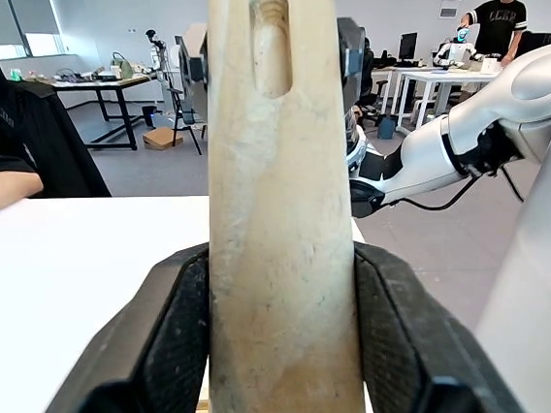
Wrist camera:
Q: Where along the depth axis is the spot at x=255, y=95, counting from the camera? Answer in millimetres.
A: 83 millimetres
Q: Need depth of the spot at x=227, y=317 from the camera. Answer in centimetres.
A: 7.3 centimetres
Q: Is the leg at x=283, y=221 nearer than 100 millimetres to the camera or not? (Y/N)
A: Y
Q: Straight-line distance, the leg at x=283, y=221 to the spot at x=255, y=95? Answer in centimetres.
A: 3.6 centimetres
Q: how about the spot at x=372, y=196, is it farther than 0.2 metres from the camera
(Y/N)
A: Y
